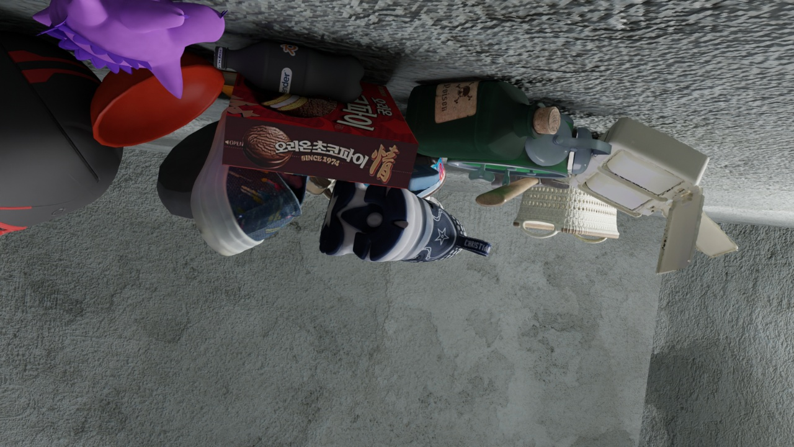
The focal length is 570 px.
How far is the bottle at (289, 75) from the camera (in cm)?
43.1
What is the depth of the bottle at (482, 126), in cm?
48.3
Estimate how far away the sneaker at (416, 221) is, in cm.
68.6
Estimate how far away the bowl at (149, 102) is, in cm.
50.2
